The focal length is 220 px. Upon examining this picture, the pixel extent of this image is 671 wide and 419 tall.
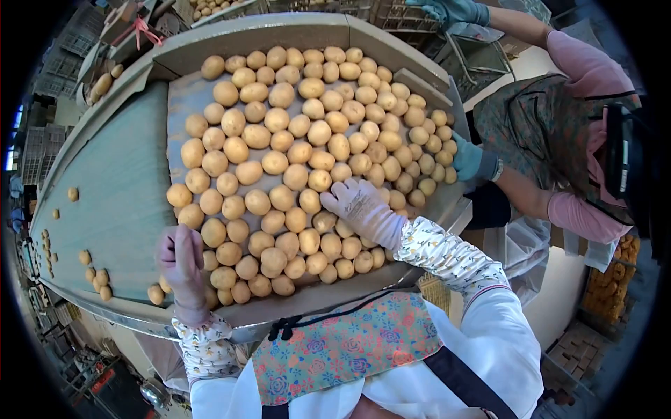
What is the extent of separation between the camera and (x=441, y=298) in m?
1.177

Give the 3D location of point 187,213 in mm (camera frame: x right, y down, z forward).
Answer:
(-266, 7, 318)

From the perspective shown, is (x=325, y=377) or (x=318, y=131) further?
(x=318, y=131)

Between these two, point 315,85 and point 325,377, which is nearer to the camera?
point 325,377

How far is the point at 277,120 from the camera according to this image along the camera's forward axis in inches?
14.17

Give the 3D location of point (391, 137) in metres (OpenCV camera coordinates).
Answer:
(0.119, -0.155, 0.436)

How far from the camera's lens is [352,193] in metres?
0.356

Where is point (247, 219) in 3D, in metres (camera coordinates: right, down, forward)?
(-0.170, 0.018, 0.391)

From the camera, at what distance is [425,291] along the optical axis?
115.1 centimetres

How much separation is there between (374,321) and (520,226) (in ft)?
3.801

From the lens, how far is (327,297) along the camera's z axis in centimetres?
38.3

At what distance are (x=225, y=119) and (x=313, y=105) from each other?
16.7 centimetres

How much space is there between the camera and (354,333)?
23.5cm

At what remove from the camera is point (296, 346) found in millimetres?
230

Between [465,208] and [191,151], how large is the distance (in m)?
0.580

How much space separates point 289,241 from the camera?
1.275 feet

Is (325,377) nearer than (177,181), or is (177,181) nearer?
(325,377)

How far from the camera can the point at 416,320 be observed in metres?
0.231

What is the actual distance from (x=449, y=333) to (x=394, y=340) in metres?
0.074

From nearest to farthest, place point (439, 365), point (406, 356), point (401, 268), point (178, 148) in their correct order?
point (439, 365) → point (406, 356) → point (178, 148) → point (401, 268)

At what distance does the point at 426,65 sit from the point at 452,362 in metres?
0.532

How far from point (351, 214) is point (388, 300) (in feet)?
0.489

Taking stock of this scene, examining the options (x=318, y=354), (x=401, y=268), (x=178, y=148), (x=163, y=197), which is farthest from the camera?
(x=401, y=268)
